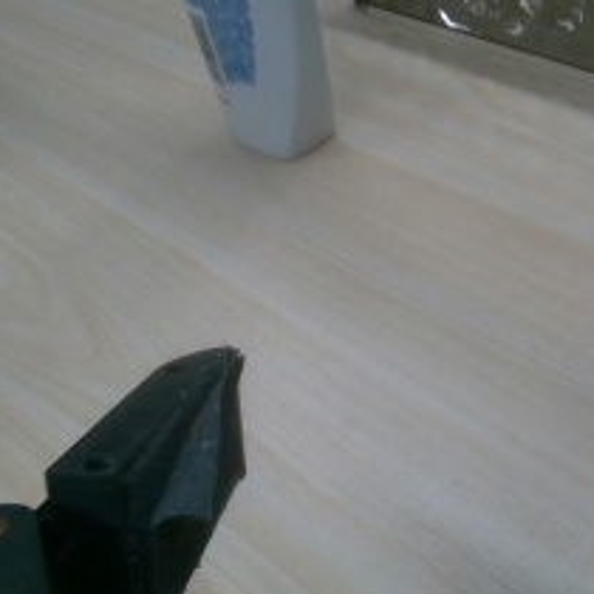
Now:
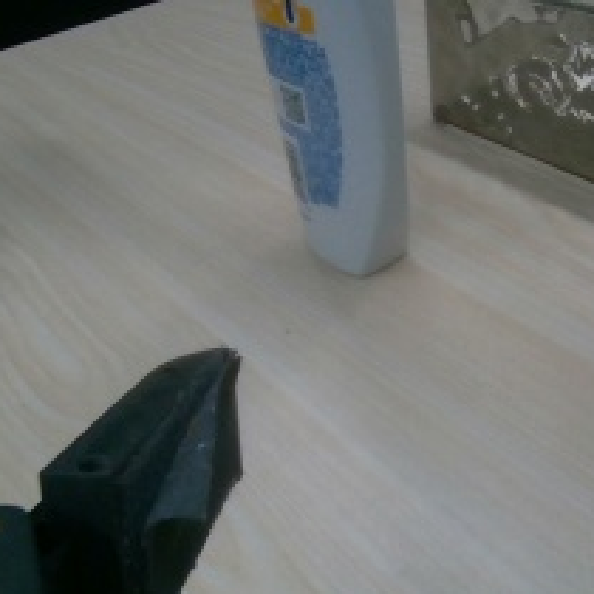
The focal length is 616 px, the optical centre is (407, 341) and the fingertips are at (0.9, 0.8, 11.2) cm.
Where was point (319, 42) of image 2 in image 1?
out of view
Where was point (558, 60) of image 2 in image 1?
out of view
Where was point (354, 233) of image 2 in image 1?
[276, 111]
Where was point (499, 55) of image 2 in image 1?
out of view
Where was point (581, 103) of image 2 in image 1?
out of view
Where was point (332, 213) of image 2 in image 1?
[250, 92]
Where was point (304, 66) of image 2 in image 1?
out of view
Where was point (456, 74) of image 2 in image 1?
out of view
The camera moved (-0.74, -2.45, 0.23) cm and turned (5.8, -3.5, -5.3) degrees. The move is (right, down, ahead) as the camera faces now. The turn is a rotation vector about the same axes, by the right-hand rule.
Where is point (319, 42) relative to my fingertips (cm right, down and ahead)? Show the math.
Same point in image 1: out of view, so can't triangulate
Depth by eye ≈ 18.7 cm
Right of the camera = (x - centre x) * depth / focal length = (319 - 407) * 18.7 / 616 = -2.7 cm
Down from the camera = (y - centre y) * depth / focal length = (42 - 341) * 18.7 / 616 = -9.1 cm
Offset = (right, down, depth) - fingertips = (-2.7, -9.1, 18.7) - (0.9, 0.8, 11.2) = (-3.6, -9.9, 7.5) cm
Would the fingertips close on that exact spot? no
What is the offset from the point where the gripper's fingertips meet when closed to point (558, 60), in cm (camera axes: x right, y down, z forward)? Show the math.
Same point in image 1: out of view, so can't triangulate
Depth by eye ≈ 26.2 cm
Right of the camera = (x - centre x) * depth / focal length = (558 - 407) * 26.2 / 616 = 6.4 cm
Down from the camera = (y - centre y) * depth / focal length = (60 - 341) * 26.2 / 616 = -12.0 cm
Offset = (right, down, depth) - fingertips = (6.4, -12.0, 26.2) - (0.9, 0.8, 11.2) = (5.5, -12.8, 15.0) cm
Would the fingertips close on that exact spot? no
